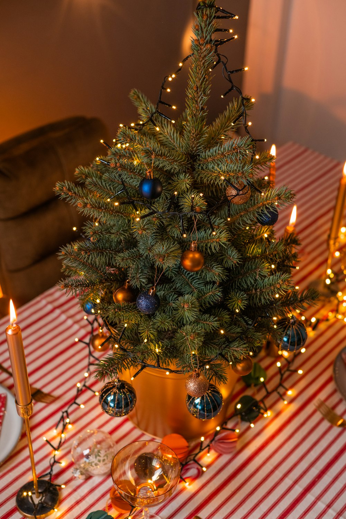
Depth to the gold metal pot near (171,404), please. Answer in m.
approximately 1.097 meters
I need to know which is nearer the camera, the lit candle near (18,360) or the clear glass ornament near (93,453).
the lit candle
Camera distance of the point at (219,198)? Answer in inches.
approximately 41.7 inches
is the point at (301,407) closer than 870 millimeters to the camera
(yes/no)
no
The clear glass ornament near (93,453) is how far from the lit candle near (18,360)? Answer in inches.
approximately 9.9 inches
